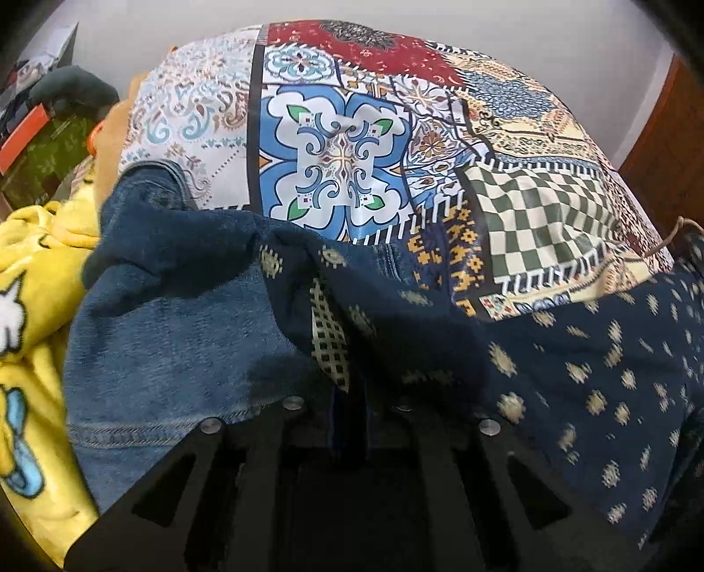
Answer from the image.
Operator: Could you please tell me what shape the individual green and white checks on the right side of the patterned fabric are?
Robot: The green and white checks are roughly square.
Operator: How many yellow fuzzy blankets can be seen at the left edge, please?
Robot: There is one yellow fuzzy blanket.
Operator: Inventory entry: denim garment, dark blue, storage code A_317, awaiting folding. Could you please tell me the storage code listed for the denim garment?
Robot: A_317
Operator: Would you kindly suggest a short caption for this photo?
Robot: Denim and dark patterned cloth against patchwork fabric
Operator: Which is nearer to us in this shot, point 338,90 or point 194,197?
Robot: Point 194,197
